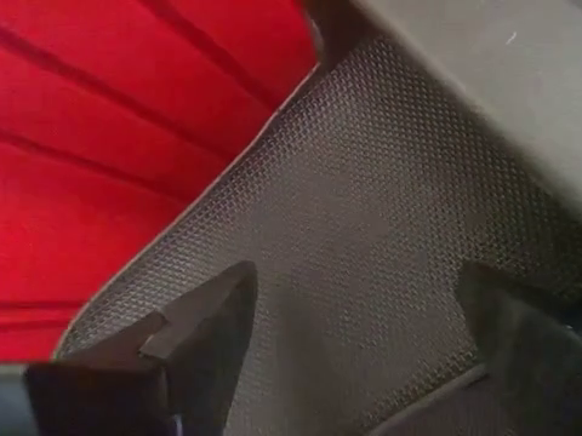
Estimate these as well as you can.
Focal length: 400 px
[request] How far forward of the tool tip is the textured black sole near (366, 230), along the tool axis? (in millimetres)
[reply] approximately 12 mm
